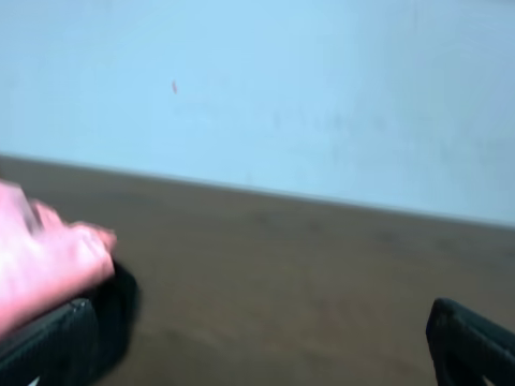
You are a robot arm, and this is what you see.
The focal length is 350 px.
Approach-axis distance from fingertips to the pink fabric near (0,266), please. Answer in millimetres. I'd say 106 millimetres.
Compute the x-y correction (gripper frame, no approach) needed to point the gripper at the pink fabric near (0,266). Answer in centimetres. Move the gripper 16.3 centimetres to the left and 6.6 centimetres down.
